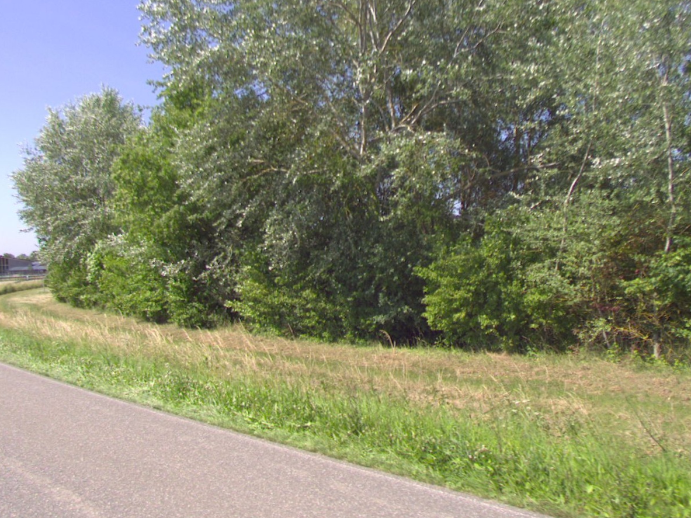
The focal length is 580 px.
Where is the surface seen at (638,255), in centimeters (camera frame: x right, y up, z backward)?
(674, 7, -1355)

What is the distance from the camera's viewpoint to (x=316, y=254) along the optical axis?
1803 cm

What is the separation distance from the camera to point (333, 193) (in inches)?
680

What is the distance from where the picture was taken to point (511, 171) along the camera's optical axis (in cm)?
2375

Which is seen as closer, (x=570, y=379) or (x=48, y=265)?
(x=570, y=379)

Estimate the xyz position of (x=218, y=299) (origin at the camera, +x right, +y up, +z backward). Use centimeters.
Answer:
(-513, -159, -2326)

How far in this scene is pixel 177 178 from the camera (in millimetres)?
22567

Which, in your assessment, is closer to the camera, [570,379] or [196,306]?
[570,379]

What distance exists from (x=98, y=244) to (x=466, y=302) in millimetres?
25416

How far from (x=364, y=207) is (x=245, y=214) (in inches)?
158

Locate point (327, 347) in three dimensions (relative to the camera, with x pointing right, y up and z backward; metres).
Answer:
(-0.53, -2.61, -17.50)

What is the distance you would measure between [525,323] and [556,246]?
191 cm

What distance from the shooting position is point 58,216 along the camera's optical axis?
1353 inches

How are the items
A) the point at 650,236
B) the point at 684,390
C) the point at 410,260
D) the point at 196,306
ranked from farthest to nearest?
the point at 196,306 > the point at 410,260 > the point at 650,236 > the point at 684,390

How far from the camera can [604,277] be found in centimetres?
1288

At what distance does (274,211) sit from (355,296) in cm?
445

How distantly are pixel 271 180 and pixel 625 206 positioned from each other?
450 inches

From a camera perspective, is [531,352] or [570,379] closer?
[570,379]

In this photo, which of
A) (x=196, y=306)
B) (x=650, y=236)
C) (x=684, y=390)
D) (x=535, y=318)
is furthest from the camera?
(x=196, y=306)

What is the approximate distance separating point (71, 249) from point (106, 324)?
914 centimetres

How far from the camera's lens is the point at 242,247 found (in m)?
22.2

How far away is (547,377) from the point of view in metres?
12.4

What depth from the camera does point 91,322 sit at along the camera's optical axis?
101 ft
